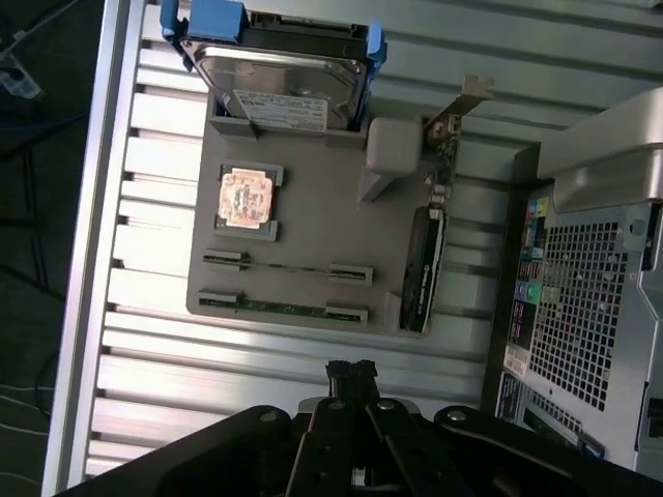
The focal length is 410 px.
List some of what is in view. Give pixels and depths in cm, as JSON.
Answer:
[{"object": "tray", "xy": [311, 218], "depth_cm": 35.9}]

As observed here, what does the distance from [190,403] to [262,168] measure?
222mm

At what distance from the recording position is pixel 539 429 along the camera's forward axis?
32.0cm

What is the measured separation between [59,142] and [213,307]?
3.675ft

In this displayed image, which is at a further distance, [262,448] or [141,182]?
[141,182]

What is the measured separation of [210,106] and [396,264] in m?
0.21

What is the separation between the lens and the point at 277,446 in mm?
98

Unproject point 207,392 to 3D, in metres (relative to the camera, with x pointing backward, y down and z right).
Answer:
(-0.369, 0.127, -0.112)

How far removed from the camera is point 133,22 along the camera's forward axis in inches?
14.38

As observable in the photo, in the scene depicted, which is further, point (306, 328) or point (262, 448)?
point (306, 328)

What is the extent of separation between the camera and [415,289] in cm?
29.2

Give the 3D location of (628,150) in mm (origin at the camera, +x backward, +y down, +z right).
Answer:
(-220, -56, 163)

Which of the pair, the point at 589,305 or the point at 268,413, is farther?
the point at 589,305

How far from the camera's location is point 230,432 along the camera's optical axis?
0.308ft

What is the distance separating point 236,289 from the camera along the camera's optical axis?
35.9 cm

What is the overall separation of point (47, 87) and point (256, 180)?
1221mm

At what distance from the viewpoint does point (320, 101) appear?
26.7 cm

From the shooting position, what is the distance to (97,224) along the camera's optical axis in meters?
0.37
